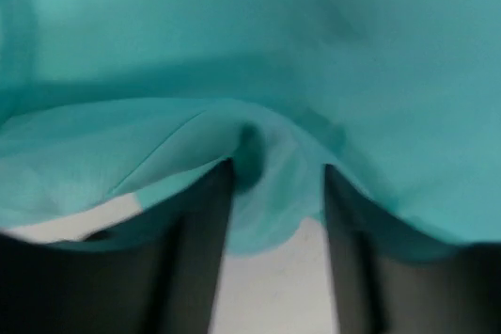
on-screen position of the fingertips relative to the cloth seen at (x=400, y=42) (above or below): below
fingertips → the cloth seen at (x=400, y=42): 5 inches
